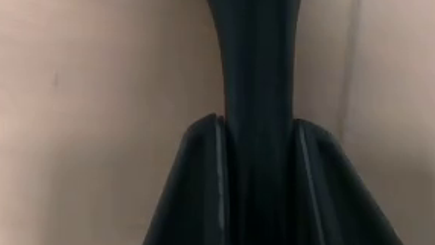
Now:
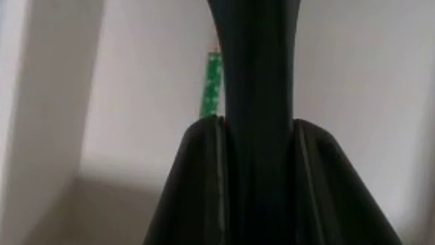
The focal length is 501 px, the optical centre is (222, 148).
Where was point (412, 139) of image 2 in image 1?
out of view
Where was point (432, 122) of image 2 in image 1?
out of view
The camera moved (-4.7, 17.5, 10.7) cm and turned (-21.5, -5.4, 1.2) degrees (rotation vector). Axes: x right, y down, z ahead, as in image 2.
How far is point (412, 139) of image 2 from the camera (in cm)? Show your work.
Match in image 1: out of view, so can't triangulate
Depth by eye ≈ 46.6 cm
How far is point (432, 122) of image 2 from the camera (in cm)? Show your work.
Match in image 1: out of view, so can't triangulate
Depth by eye ≈ 46.3 cm
